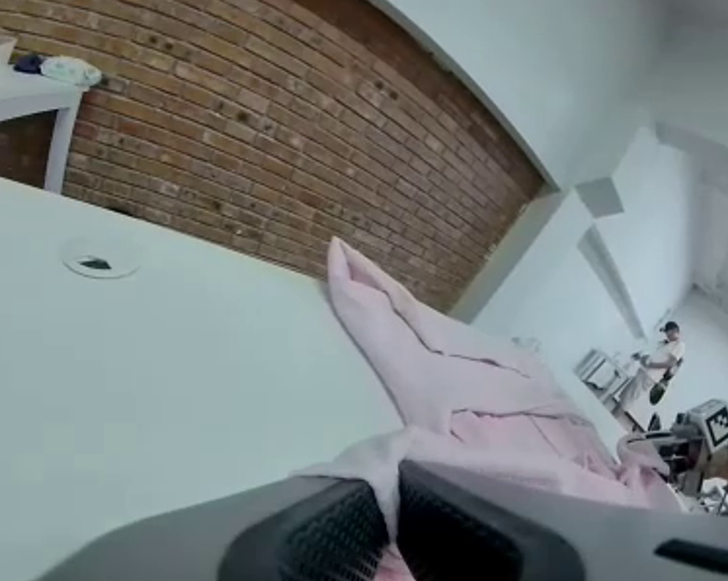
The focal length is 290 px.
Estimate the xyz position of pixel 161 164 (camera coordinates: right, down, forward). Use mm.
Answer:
(-729, -462, 927)

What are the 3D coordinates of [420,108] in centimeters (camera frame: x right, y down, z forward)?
(22.5, -77.1, 113.4)

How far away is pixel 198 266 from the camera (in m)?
0.236

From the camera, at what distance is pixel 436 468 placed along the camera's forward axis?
93 millimetres

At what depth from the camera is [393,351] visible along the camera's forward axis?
25.5 cm

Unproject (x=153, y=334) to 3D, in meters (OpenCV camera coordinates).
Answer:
(-0.126, 0.024, 0.156)

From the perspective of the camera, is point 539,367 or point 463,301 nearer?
point 539,367

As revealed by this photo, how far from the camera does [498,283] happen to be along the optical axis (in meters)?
1.666

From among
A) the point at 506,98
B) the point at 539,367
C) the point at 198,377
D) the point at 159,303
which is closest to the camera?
the point at 198,377

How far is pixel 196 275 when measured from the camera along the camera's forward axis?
0.225m

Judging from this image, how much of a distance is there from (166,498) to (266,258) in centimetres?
126.4

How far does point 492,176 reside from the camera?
56.43 inches

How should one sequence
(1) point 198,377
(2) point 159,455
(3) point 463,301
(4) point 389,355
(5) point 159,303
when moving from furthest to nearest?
(3) point 463,301
(4) point 389,355
(5) point 159,303
(1) point 198,377
(2) point 159,455

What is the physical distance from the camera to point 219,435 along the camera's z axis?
127 mm

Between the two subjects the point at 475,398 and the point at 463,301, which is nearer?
the point at 475,398

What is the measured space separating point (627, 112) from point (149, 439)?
2.182 meters

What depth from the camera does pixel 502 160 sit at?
140.0cm

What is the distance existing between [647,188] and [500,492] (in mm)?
3011

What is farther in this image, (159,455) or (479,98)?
(479,98)

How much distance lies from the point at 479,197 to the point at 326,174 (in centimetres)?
82.2

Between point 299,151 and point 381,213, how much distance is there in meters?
0.461

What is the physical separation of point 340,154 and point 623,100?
166.8 cm

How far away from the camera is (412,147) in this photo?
122.3cm
